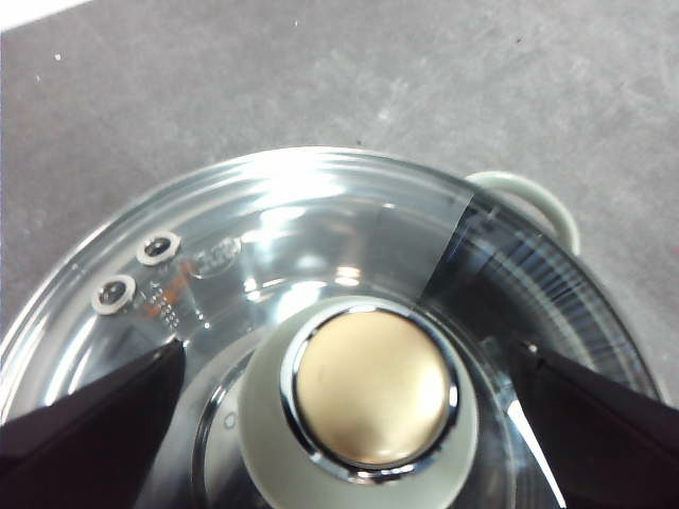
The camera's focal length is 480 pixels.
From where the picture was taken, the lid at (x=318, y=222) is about 22.9 cm away.
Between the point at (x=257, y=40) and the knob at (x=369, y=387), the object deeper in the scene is the point at (x=257, y=40).
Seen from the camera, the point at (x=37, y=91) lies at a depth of 40.0 cm.
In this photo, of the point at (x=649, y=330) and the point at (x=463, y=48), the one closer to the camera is the point at (x=649, y=330).
